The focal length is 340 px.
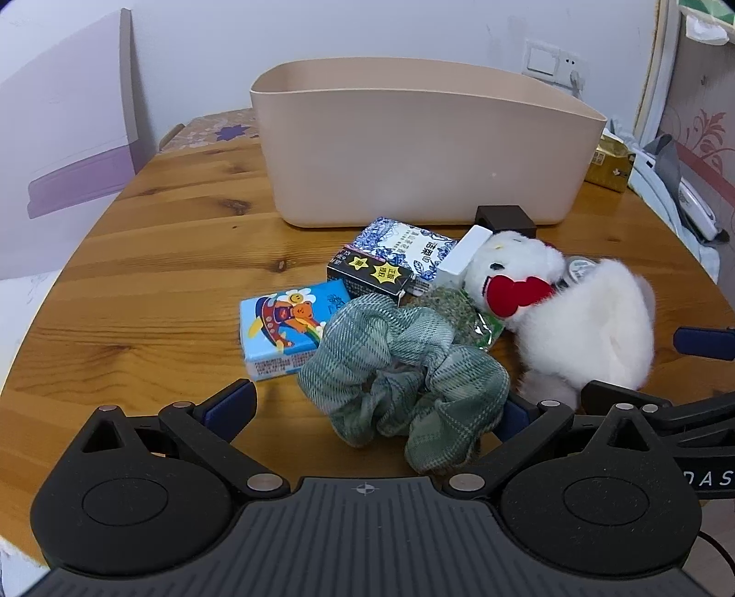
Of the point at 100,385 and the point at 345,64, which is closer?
the point at 100,385

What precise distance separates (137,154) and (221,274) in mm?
520

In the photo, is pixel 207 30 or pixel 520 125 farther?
pixel 207 30

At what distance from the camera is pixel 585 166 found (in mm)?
232

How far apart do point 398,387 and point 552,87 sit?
36.8 centimetres

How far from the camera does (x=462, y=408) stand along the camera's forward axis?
11.7 cm

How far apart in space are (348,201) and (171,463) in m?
0.221

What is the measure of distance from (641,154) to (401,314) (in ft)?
2.276

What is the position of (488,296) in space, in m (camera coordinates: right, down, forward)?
(0.067, -0.002, 0.179)

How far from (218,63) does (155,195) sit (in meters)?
0.369

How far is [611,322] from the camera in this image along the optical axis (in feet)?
0.500

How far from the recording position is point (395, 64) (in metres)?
0.328

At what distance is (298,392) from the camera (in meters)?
0.180

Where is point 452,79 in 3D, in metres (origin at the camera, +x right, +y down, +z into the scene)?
(0.105, -0.267, 0.342)

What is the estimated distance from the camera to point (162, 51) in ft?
1.462

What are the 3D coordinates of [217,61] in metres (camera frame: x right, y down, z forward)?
(-0.285, -0.459, 0.494)

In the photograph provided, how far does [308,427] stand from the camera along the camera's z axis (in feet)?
0.544

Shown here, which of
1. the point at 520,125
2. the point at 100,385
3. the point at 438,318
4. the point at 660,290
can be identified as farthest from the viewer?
the point at 660,290

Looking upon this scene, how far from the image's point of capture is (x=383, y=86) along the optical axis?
0.346 meters

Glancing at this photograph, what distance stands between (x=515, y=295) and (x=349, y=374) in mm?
99

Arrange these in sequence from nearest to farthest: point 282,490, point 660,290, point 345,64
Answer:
point 282,490
point 660,290
point 345,64

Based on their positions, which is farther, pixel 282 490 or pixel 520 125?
pixel 520 125

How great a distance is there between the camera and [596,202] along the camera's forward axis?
1.126 feet
